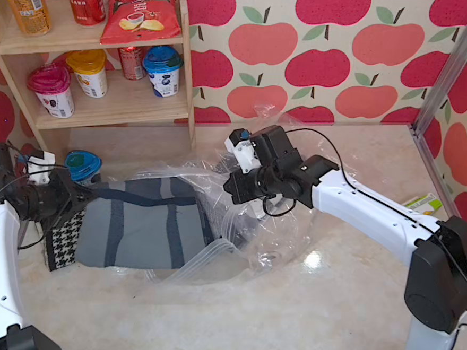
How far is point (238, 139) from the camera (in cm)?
78.9
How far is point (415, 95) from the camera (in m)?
1.19
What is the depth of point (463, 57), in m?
1.04
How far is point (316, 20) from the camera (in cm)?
101.5
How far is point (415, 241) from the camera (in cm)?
49.5
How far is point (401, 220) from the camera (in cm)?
52.4
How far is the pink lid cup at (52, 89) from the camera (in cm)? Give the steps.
True size ≈ 8.7 cm
Endpoints: (33, 91), (71, 87)
Apparent size = √((71 - 33)² + (91 - 87)²) = 38 px
Focal length ≈ 390 px
Depth = focal length · true size / apparent size = 390 · 8.7 / 38 = 89.3 cm
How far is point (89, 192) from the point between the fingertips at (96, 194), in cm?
1.9
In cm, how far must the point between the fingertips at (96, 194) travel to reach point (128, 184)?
7.2
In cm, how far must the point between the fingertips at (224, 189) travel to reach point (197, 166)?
8.0
